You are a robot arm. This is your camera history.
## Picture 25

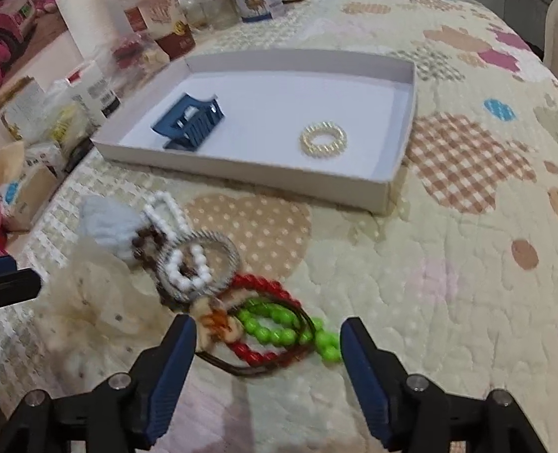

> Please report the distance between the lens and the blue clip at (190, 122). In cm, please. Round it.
28 cm.
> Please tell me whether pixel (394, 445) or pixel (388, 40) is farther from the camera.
Pixel (388, 40).
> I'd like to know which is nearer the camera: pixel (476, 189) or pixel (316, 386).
Pixel (316, 386).
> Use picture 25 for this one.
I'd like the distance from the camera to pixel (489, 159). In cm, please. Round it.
23 cm.
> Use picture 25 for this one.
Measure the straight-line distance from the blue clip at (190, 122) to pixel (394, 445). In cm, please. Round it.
30 cm.
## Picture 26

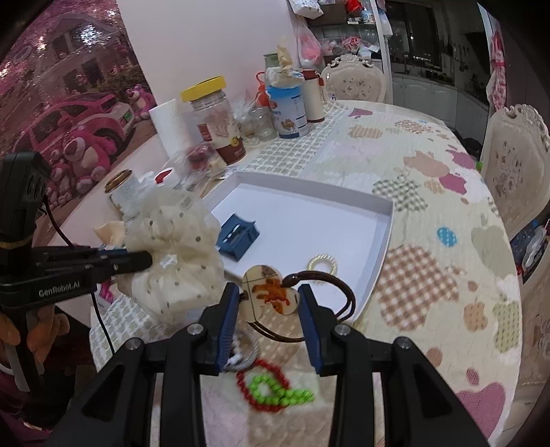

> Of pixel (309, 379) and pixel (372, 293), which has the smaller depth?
Pixel (309, 379).
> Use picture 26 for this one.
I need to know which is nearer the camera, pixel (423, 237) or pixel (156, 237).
Pixel (156, 237).
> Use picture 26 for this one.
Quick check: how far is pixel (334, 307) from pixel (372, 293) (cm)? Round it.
5 cm.
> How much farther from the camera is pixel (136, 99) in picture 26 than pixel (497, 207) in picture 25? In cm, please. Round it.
19 cm.
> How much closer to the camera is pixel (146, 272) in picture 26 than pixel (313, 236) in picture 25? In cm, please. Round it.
5 cm.
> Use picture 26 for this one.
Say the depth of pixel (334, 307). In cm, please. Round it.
24 cm.
